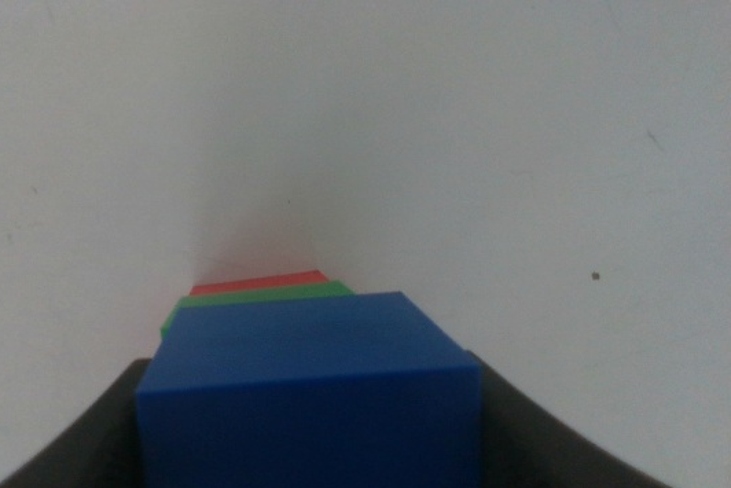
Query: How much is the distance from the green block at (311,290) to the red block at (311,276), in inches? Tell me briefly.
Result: Approximately 0.7 inches.
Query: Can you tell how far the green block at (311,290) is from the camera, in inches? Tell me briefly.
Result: Somewhere near 9.1 inches.
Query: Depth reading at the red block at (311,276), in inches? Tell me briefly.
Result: I'd estimate 9.8 inches.
